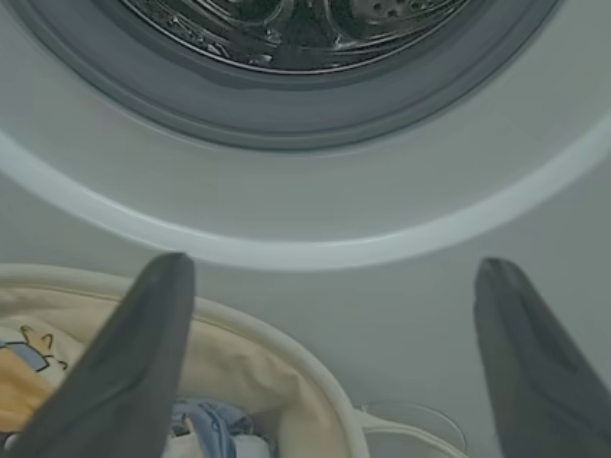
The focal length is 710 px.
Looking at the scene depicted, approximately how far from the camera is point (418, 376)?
0.512 metres

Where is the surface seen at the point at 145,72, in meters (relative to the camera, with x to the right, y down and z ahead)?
(-0.095, -0.091, 0.424)

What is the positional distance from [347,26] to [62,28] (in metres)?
0.159

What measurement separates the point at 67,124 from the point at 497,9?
261 millimetres

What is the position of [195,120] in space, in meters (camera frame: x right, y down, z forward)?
(-0.066, -0.064, 0.426)

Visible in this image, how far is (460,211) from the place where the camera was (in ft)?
1.440

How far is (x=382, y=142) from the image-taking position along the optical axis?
426mm

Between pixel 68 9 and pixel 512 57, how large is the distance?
0.249 metres

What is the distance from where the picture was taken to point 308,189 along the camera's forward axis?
17.71 inches

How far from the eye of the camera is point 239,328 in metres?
0.474

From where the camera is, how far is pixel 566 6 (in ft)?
1.182

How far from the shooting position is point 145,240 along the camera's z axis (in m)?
0.465

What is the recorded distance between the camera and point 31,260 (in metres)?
0.486

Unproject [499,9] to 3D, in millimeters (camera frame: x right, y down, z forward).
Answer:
(99, -113, 362)

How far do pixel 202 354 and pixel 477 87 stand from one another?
0.808 feet

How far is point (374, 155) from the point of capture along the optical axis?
1.414ft

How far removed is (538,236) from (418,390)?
15.8cm

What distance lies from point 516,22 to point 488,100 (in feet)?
0.161
